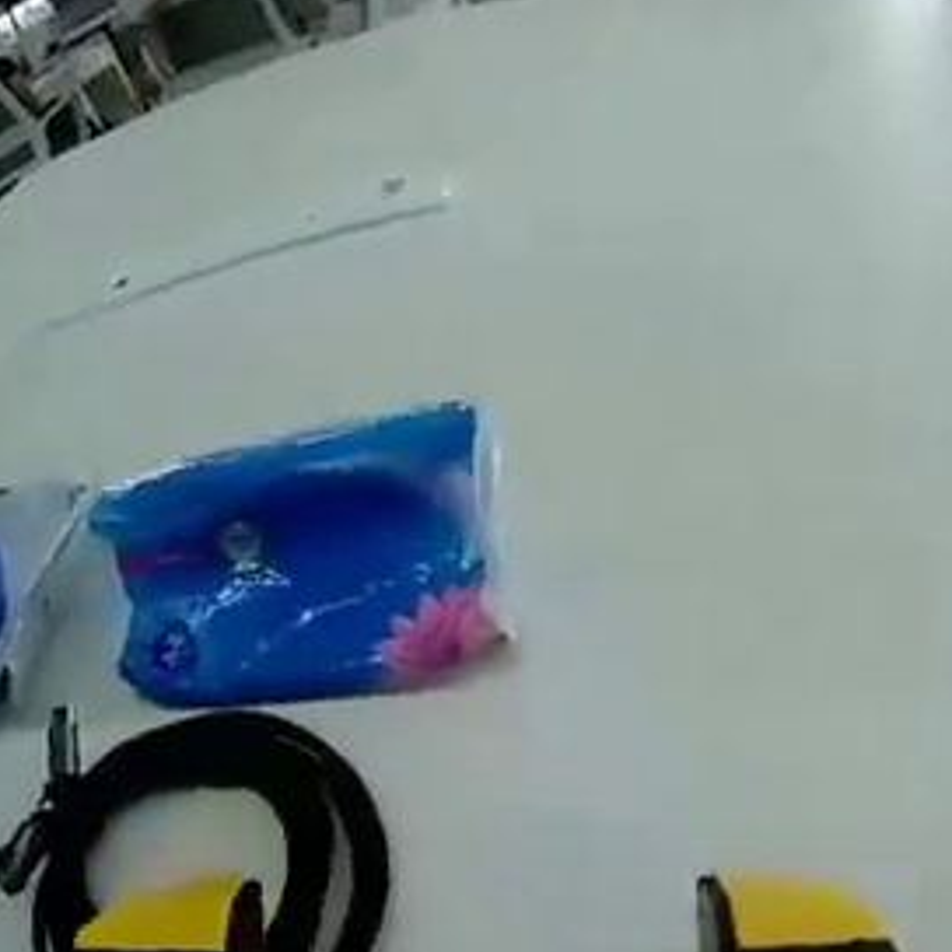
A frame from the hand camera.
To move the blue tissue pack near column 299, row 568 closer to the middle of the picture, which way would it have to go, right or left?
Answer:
right
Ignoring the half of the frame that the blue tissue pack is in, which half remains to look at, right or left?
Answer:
right
